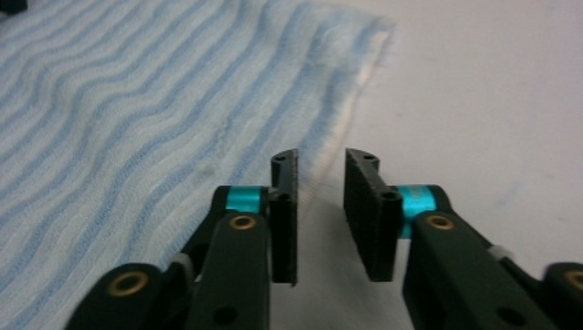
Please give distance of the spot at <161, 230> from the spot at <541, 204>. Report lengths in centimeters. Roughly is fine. 14 centimeters.
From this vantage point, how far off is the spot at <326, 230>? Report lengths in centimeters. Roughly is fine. 11 centimeters.
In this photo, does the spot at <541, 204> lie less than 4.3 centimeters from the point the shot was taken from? No.
